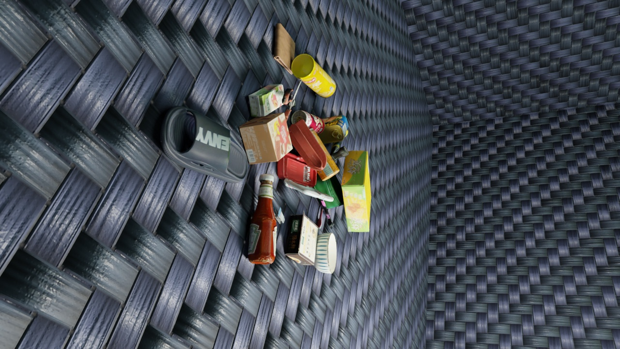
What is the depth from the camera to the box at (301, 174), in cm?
122.5
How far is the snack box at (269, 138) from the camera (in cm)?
104.4
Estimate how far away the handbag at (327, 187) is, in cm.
138.4
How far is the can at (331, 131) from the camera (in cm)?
140.1
